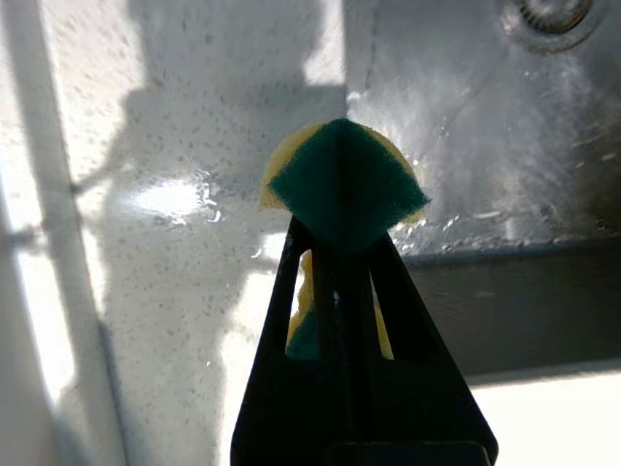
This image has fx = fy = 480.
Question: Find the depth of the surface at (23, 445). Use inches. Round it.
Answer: 9 in

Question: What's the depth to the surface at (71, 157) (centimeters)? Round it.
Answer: 27 cm

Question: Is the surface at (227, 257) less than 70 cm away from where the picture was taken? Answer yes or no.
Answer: yes

